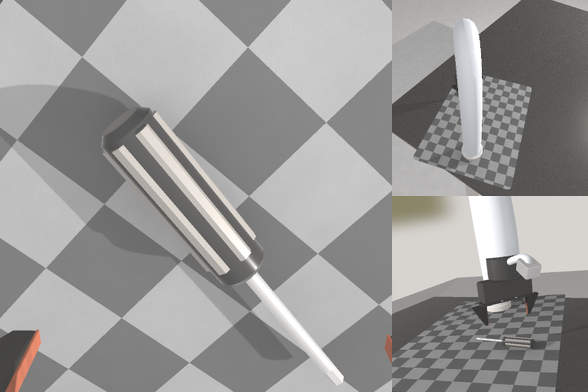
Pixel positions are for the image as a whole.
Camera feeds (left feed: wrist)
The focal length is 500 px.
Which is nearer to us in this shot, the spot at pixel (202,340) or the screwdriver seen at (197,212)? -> The screwdriver seen at (197,212) is nearer.
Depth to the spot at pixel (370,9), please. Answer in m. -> Roughly 0.166 meters from the viewpoint.
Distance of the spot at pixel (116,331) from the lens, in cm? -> Roughly 22.6 centimeters.
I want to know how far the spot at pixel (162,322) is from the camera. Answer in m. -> About 0.223 meters.
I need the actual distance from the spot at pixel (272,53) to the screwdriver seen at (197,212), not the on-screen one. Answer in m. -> Looks like 0.060 meters.
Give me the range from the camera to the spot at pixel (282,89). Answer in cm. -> The spot at pixel (282,89) sits about 17.8 centimeters away.
